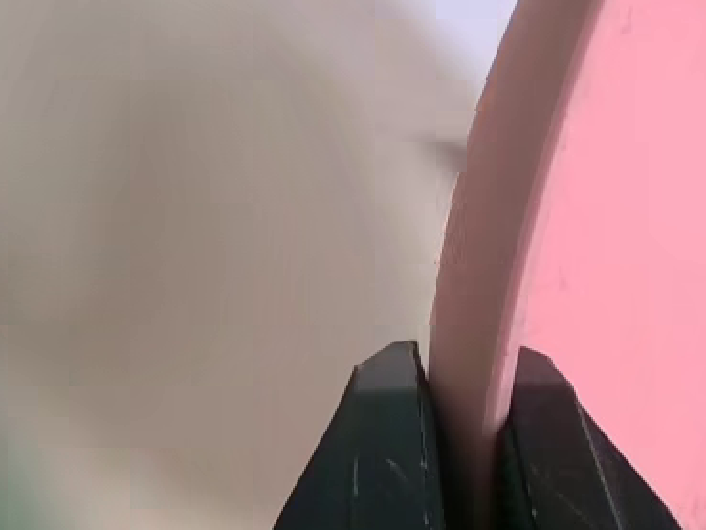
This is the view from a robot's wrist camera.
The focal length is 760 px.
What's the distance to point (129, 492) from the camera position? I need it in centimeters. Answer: 18.2 centimeters
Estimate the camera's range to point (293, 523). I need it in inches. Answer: 2.5 inches
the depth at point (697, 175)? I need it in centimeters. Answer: 15.6 centimeters
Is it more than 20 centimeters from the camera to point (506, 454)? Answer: Nope
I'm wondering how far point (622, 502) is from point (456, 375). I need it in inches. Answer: 0.8 inches
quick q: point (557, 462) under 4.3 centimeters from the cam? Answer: Nope
